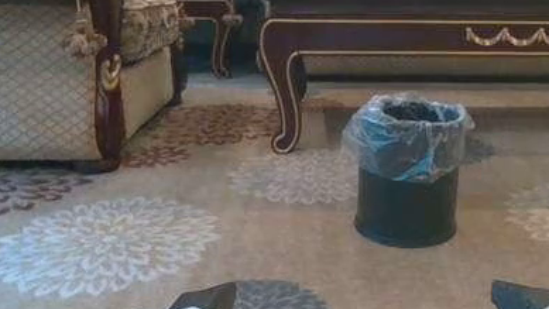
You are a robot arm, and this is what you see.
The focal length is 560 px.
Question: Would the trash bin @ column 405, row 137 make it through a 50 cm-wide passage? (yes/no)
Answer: yes

